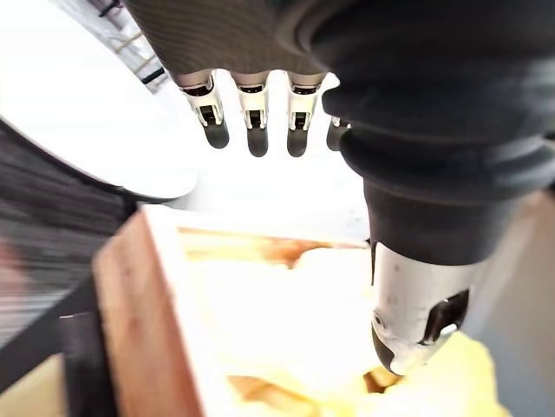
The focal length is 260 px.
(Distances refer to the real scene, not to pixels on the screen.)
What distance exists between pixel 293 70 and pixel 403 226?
0.057 m

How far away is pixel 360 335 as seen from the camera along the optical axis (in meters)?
0.225

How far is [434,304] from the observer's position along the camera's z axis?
78 millimetres

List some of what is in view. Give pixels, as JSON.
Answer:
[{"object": "cabbage", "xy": [286, 321]}]

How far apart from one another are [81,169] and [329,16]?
1.683 feet

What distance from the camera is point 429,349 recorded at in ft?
0.309

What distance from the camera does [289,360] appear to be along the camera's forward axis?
0.173m

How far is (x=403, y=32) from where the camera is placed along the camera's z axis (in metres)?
0.046

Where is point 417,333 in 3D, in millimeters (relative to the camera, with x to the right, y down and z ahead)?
(45, 39, 89)

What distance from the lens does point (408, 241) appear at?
67mm

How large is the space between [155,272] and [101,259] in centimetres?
4.9

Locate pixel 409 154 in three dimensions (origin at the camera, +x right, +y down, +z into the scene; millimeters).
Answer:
(26, -13, 55)

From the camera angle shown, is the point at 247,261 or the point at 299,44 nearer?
the point at 299,44

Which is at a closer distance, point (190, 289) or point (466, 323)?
point (190, 289)

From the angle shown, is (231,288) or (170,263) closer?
(170,263)

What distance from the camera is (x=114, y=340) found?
4.25 inches

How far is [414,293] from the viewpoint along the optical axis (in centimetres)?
7.8
